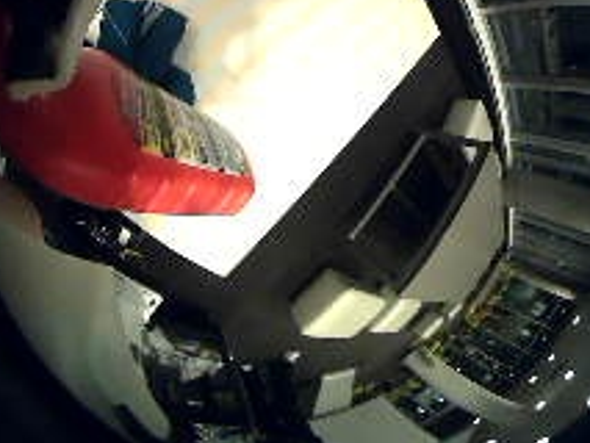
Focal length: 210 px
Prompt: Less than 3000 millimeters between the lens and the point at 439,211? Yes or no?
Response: Yes.

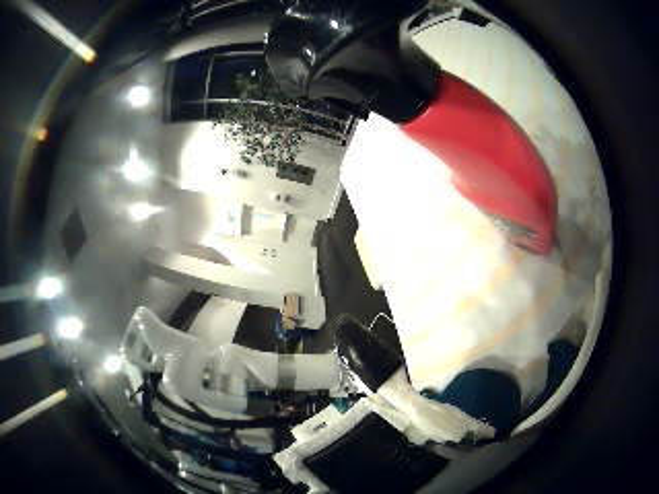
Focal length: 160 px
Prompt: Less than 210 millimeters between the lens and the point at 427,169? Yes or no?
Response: No.

